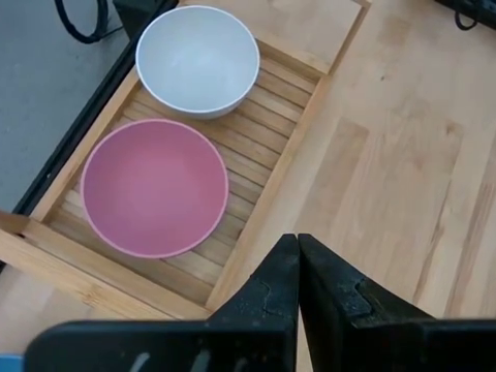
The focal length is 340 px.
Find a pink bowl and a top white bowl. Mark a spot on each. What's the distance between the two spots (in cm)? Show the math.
Pink bowl: at (155, 176), depth ~ 39.3 cm
Top white bowl: at (196, 52), depth ~ 44.4 cm
Gap across the image ~ 17.1 cm
Depth gap = 44.4 - 39.3 = 5.1 cm
Total distance = sqrt(gap across the image**2 + depth gap**2) = sqrt(17.1**2 + 5.1**2) = 17.8 cm
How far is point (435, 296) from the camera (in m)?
0.460
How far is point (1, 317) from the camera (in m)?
0.383
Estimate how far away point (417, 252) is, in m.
0.472
